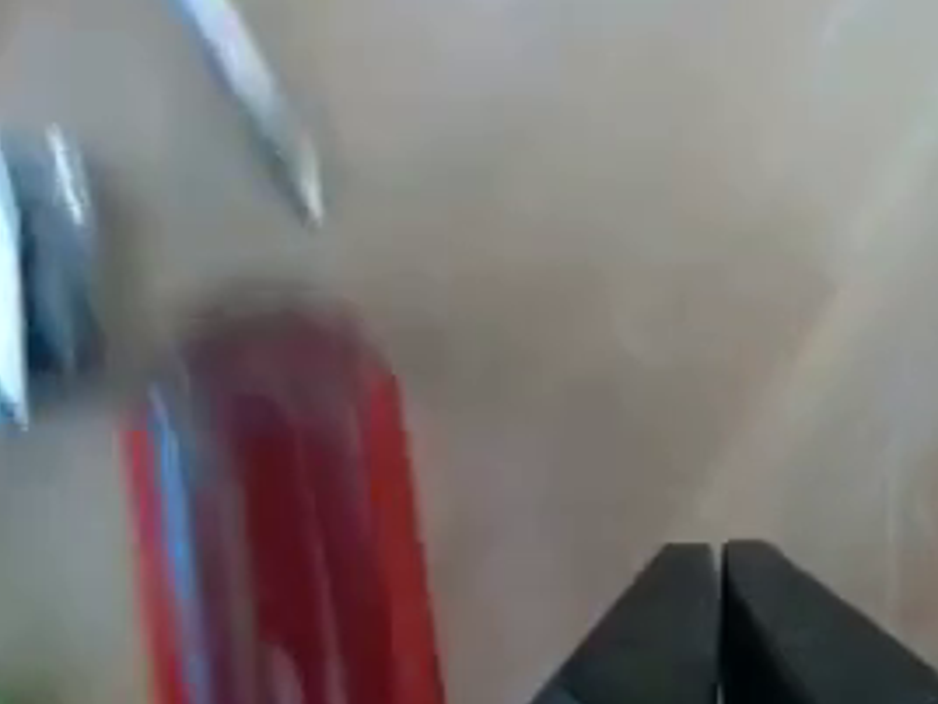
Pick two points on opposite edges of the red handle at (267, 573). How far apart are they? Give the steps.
True size: about 2.6 cm
Opposite edges: (141, 591), (422, 552)
Apparent size = sqrt((422 - 141)^2 + (591 - 552)^2) = 284 px
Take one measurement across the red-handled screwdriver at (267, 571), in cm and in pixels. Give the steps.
True size: about 2.6 cm
Opposite edges: (137, 588), (422, 552)
Apparent size = sqrt((422 - 137)^2 + (588 - 552)^2) = 287 px
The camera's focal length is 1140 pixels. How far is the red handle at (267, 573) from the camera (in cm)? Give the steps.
Depth = focal length * true size / apparent size = 1140 * 2.6 / 284 = 10.4 cm
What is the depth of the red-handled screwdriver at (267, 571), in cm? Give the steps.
Depth = focal length * true size / apparent size = 1140 * 2.6 / 287 = 10.3 cm
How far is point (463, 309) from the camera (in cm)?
11.2
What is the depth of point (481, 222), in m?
0.111
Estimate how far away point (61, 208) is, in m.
0.102
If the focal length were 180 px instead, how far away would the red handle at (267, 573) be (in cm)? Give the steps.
Depth = focal length * true size / apparent size = 180 * 2.6 / 284 = 1.6 cm
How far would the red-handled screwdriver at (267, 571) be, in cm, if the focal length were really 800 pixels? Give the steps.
Depth = focal length * true size / apparent size = 800 * 2.6 / 287 = 7.2 cm
